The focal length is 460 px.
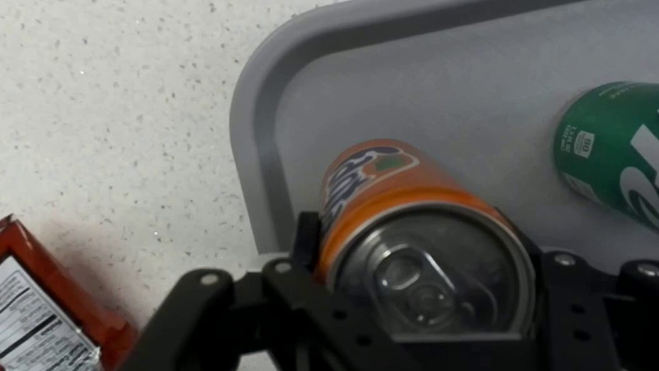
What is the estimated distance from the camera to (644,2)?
0.224 m

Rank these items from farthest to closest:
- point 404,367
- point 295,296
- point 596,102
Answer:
point 596,102, point 295,296, point 404,367

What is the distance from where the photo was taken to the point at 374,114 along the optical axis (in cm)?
23.7

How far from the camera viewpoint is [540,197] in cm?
24.8

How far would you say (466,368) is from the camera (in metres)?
0.090

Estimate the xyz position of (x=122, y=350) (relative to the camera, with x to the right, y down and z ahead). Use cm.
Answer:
(-11.2, 8.9, 24.4)

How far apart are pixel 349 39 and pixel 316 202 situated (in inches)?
3.34

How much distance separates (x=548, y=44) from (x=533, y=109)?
3.1cm

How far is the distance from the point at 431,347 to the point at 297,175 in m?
0.158

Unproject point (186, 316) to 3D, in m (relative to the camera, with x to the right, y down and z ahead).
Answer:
(-0.032, 0.029, 0.101)

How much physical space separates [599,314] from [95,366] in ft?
0.725

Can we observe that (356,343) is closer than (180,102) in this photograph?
Yes

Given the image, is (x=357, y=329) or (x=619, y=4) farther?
(x=619, y=4)

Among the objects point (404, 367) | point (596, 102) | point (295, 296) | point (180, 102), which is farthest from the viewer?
point (180, 102)

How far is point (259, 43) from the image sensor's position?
22.9 cm

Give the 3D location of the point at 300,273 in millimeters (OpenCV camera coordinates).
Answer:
(-8, 23, 119)

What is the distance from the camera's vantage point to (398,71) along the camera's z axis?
9.13 inches

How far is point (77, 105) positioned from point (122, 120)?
0.025m

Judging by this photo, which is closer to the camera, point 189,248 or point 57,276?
point 57,276

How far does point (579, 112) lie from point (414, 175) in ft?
0.409

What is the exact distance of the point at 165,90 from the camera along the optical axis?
235 mm

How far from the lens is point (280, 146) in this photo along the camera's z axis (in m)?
0.239

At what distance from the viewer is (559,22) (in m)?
0.226
